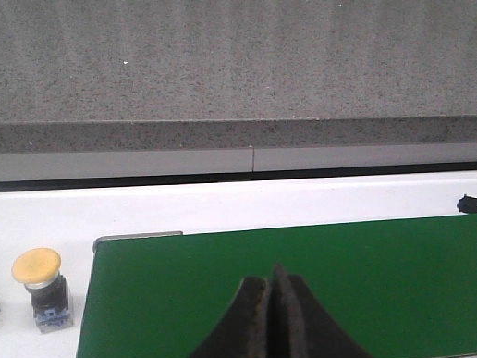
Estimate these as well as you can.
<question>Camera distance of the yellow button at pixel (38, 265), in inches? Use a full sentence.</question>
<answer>Relative to the camera, the yellow button at pixel (38, 265) sits at a depth of 15.0 in.</answer>
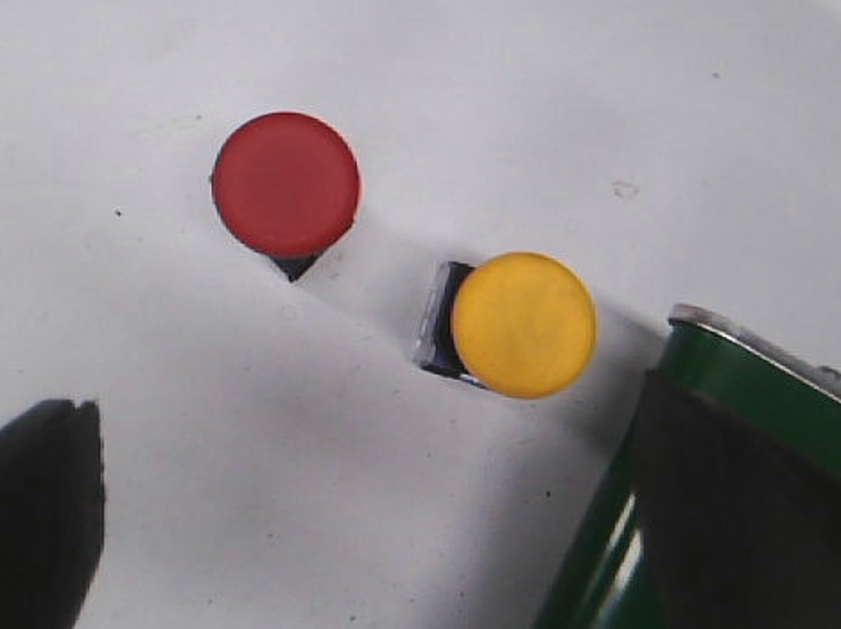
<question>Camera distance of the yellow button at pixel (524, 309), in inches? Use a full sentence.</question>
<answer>Relative to the camera, the yellow button at pixel (524, 309) sits at a depth of 9.1 in.</answer>
